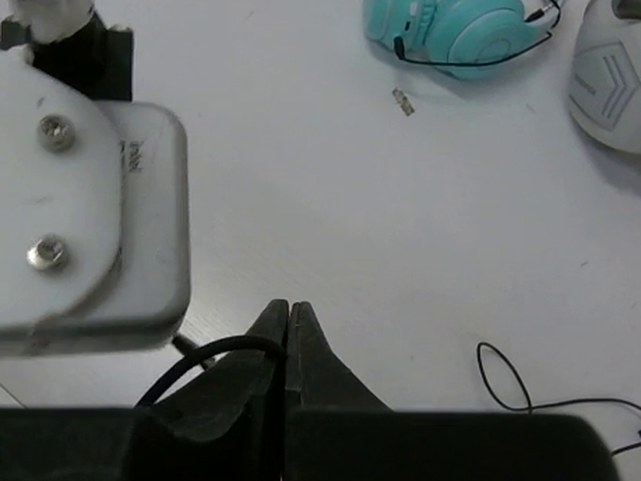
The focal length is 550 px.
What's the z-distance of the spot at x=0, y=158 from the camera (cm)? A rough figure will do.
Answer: 8 cm
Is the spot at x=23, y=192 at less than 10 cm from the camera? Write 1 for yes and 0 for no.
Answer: 1
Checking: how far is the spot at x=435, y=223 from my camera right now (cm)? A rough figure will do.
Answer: 45 cm
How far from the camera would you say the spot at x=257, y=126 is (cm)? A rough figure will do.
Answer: 48 cm
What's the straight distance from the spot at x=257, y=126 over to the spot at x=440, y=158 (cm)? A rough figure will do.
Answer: 16 cm
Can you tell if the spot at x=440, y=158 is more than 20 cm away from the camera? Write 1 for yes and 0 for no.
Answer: 1
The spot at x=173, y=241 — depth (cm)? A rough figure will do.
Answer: 9 cm
